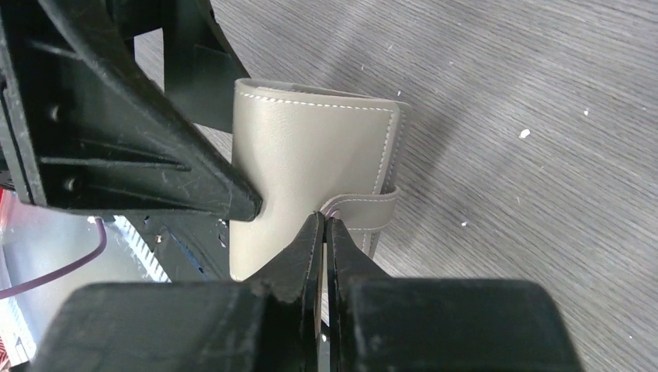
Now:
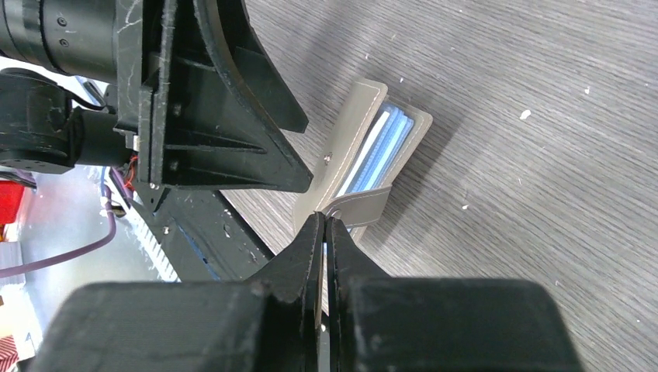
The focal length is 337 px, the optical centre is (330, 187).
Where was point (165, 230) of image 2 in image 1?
[158, 239]
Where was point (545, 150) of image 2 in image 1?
[544, 170]
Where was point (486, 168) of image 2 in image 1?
[485, 186]
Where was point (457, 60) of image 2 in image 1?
[456, 75]
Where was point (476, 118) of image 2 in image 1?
[476, 136]
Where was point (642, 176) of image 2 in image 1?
[637, 199]
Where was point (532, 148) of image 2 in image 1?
[531, 168]
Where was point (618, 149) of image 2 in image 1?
[615, 171]
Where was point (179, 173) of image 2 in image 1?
moved
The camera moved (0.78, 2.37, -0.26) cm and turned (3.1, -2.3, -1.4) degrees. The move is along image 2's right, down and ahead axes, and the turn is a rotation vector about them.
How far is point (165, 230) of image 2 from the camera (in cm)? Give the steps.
In image 1: (158, 239)
Lens distortion: small
Without the rotation = (158, 239) rotated by (-3.1, 2.3, 1.4) degrees = (172, 253)
Parallax in y = 253 - 230 = 23 px
Pixels from centre = 253 - 187 = 66 px
Depth = (focal length * move down - pixels from centre * move ahead) / parallax = (337 * 2.37 - 66 * (-0.26)) / 23 = (798.69 - (-17.16)) / 23 = 815.85 / 23 = 35.5 cm
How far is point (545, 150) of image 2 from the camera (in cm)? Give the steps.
In image 1: (544, 170)
Lens distortion: small
Without the rotation = (544, 170) rotated by (-3.1, 2.3, 1.4) degrees = (563, 194)
Parallax in y = 194 - 150 = 44 px
Pixels from centre = 194 - 187 = 7 px
Depth = (focal length * move down - pixels from centre * move ahead) / parallax = (337 * 2.37 - 7 * (-0.26)) / 44 = (798.69 - (-1.82)) / 44 = 800.51 / 44 = 18.2 cm
